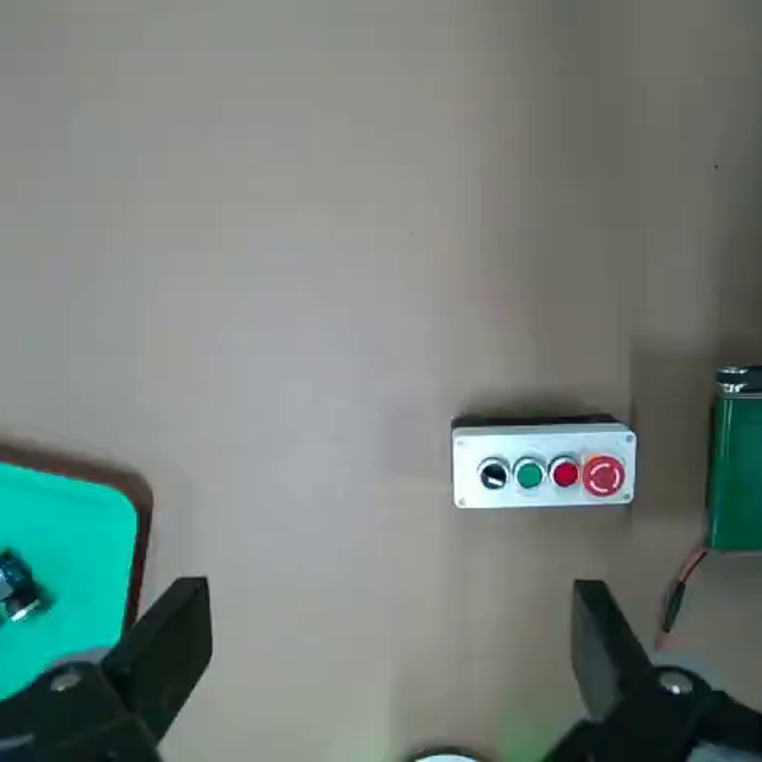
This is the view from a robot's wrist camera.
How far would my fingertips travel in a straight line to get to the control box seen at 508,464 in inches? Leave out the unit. 16.8
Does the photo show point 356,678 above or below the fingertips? below
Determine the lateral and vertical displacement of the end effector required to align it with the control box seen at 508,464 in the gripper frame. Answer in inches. right: 3.0; down: 2.8
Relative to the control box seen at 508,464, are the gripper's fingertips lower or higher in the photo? lower
